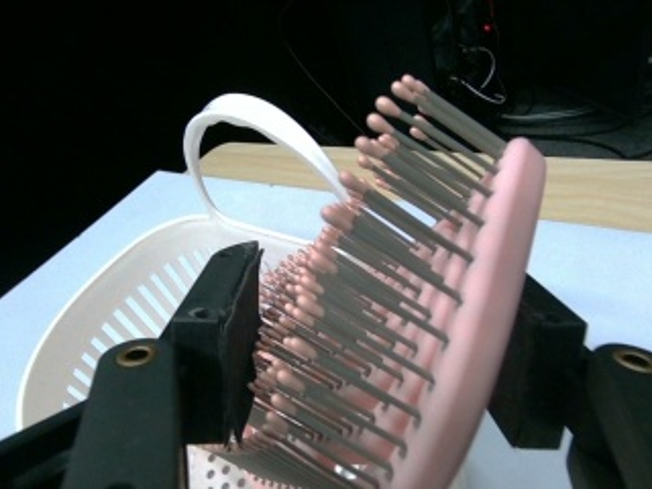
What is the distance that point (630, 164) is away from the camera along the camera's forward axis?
0.32m

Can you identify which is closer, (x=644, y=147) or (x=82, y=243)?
(x=82, y=243)

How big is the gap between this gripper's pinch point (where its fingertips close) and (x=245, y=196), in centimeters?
30.9

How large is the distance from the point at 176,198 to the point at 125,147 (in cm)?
67.5

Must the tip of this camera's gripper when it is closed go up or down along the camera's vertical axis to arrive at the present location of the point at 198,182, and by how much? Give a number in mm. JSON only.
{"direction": "up", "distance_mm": 33}

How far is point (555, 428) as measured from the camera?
7.7 cm

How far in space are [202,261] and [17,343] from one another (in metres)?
0.25

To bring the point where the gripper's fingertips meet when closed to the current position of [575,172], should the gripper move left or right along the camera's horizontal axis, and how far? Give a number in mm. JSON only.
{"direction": "right", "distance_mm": 178}

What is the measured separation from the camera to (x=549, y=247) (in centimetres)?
25.9

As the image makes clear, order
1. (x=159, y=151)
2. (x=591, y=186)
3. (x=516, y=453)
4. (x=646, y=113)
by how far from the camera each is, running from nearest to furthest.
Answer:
(x=516, y=453) → (x=591, y=186) → (x=159, y=151) → (x=646, y=113)

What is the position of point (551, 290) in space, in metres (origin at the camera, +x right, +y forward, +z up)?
(0.119, 0.237, -0.024)

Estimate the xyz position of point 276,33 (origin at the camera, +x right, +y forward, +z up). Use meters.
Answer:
(-0.142, 1.250, 0.600)

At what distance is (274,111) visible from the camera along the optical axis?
5.35 inches

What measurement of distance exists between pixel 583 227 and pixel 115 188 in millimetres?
1006

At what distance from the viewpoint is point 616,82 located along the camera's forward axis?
136.1 centimetres

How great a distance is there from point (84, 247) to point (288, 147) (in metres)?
0.39

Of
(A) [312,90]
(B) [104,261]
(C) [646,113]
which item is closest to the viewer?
(B) [104,261]

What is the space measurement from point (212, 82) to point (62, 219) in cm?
51.1

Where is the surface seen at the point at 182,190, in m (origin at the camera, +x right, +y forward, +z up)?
(-0.152, 0.463, 0.057)

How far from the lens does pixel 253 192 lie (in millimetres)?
407

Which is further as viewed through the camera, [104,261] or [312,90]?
[312,90]

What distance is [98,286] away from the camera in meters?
0.20

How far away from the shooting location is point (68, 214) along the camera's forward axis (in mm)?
962

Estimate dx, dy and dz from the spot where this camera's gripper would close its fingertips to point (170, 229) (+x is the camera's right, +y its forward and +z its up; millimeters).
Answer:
(-80, 98, 14)

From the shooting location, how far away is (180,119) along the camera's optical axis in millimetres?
1112

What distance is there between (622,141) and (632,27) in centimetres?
34.3
